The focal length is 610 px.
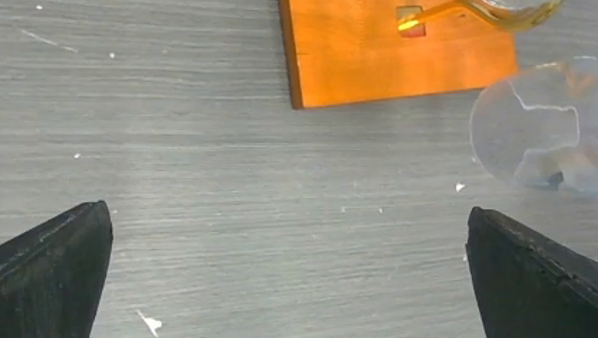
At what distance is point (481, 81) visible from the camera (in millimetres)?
520

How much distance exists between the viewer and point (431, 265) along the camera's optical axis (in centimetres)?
52.1

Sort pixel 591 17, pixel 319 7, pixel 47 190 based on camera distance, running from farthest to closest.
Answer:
pixel 591 17 > pixel 319 7 > pixel 47 190

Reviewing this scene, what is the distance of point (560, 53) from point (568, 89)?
1.128 ft

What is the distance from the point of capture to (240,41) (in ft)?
1.490

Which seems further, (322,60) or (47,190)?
(322,60)

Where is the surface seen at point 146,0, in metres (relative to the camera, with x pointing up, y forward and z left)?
(0.120, 0.427, 0.108)

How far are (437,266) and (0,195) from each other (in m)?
0.341

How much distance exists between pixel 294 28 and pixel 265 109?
2.52 inches

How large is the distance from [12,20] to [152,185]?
0.467 ft

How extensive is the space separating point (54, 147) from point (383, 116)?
25.4 cm

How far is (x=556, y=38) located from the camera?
0.582 m

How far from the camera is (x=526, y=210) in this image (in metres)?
0.566

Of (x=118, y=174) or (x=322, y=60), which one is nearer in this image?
(x=118, y=174)

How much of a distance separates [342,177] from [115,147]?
176mm

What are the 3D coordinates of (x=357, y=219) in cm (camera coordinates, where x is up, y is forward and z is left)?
(-4.0, 49.3, -4.7)

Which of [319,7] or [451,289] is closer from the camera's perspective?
[319,7]

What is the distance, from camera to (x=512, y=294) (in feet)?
0.390

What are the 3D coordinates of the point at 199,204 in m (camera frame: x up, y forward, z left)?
(-0.025, 0.442, 0.072)

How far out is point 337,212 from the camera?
486 mm

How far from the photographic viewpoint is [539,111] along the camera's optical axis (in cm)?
28.4

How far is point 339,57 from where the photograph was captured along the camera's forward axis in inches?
18.36

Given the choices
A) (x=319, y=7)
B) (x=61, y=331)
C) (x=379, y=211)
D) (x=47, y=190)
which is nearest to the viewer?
(x=61, y=331)
